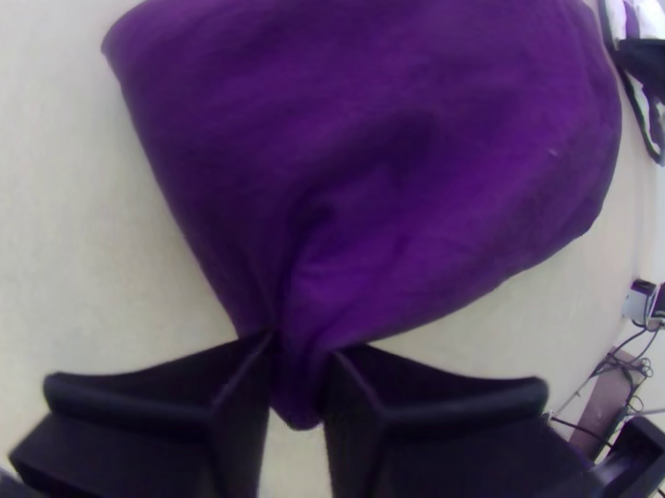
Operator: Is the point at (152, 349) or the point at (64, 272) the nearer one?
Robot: The point at (64, 272).
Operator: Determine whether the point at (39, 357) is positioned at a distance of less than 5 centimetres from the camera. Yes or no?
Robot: No.
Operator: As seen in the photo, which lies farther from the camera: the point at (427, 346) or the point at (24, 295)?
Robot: The point at (427, 346).
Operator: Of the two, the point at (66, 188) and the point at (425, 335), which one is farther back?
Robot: The point at (425, 335).
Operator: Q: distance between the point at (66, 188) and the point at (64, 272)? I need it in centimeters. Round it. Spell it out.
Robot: Four centimetres.
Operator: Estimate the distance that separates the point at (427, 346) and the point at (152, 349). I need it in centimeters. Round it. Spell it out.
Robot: Seventeen centimetres.
